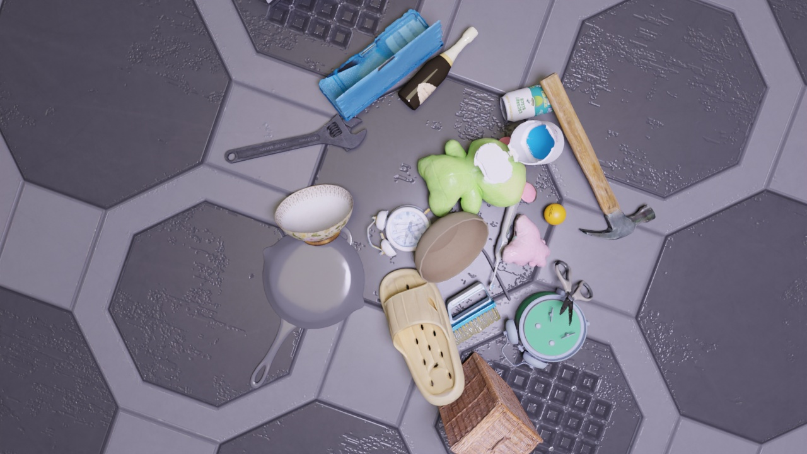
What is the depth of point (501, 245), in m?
1.073
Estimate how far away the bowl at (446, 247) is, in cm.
104.3
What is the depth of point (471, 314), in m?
1.049
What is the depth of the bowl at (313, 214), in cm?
105.6
